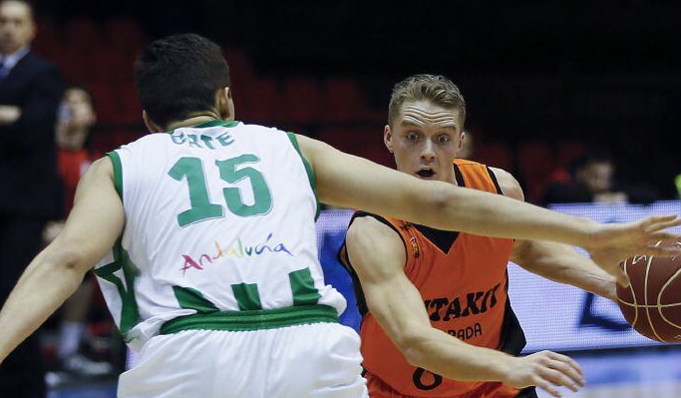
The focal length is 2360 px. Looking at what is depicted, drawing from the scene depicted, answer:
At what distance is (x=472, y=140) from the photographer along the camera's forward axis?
20.5m

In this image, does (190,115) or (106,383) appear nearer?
(190,115)

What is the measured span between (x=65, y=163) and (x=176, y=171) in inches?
443

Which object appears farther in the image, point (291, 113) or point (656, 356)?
point (291, 113)

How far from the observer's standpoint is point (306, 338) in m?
5.60

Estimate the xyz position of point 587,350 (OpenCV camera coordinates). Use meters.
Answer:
(1.79, 1.10, 17.07)

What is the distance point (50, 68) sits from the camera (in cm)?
1406

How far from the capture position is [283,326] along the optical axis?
5.62 metres

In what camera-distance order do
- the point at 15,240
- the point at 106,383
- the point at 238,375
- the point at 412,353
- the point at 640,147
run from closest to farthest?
the point at 238,375
the point at 412,353
the point at 15,240
the point at 106,383
the point at 640,147

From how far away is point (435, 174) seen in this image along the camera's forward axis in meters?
7.66

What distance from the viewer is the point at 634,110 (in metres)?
26.1

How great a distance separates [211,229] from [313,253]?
0.35 metres

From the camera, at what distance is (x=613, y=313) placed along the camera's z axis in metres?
16.7

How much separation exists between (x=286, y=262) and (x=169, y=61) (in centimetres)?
66

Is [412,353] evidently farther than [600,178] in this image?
No

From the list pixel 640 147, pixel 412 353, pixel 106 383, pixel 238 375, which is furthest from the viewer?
pixel 640 147

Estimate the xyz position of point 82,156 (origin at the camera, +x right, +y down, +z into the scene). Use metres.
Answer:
(-1.88, -0.31, 17.17)

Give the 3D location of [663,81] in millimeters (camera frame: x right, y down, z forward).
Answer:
(3720, -1355, 27222)

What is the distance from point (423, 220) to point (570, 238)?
41 cm

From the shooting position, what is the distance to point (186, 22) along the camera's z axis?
28.1 m

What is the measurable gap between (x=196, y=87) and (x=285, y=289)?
0.67 metres

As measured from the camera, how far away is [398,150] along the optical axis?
7.89m

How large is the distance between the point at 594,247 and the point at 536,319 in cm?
1035
